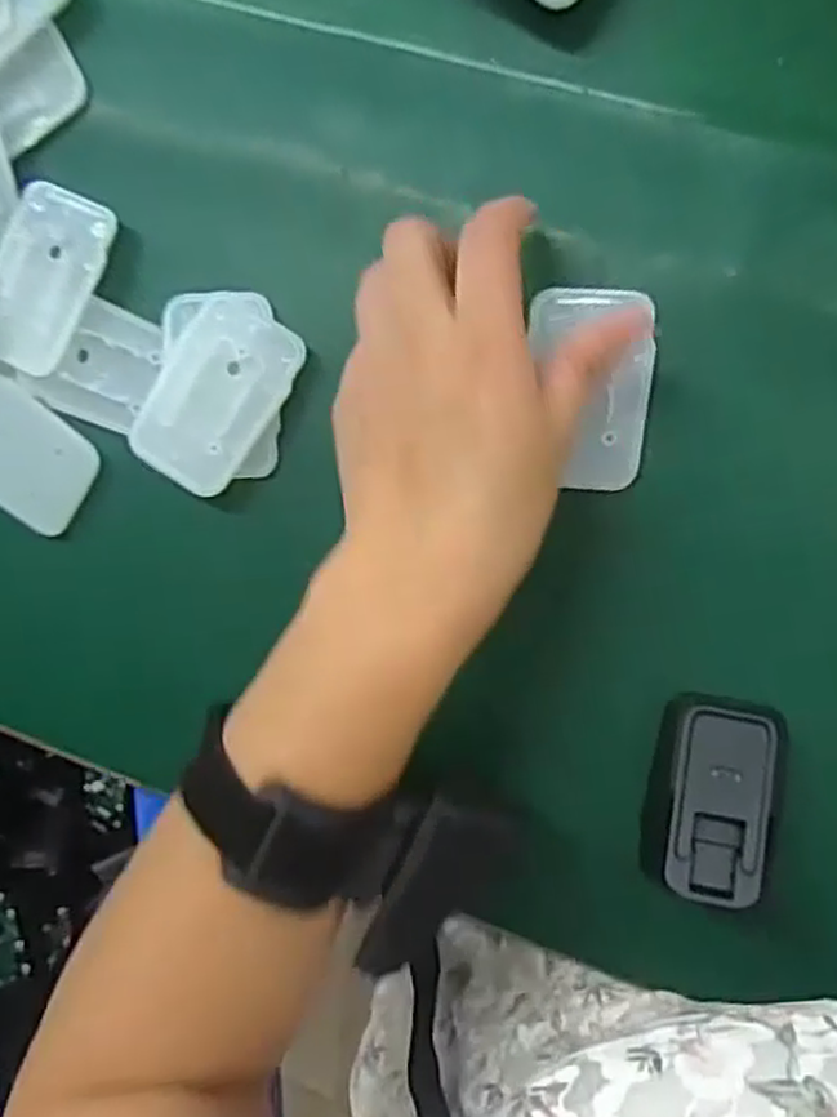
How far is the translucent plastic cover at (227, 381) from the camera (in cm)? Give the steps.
Edge pixels: (251, 292), (191, 494)
Physical size ~ 7.8 cm
Size in the image = sqrt((251 - 191)**2 + (494 - 292)**2) = 211 px
Focal length ~ 960 px
Distance from the camera = focal length * physical size / size in the image = 960 * 7.8 / 211 = 35.5 cm
